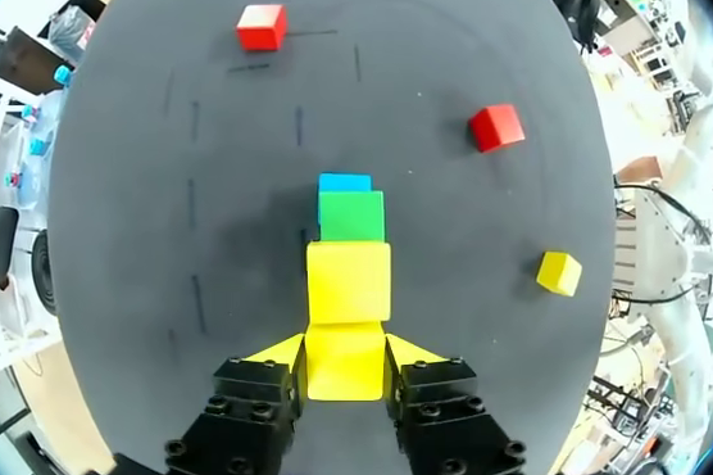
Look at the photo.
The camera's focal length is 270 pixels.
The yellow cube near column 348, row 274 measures 0.03 meters across.
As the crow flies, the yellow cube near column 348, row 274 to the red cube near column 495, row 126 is 0.16 meters.
